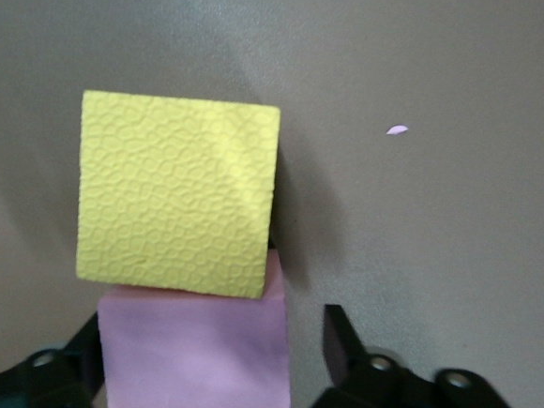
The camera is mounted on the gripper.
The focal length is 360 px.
> The distance from the gripper fingertips to the pink block at pixel x=193, y=347 is what? Roughly is fine. Answer in a sentence.
The pink block at pixel x=193, y=347 sits 0.05 m from the gripper's fingertips.
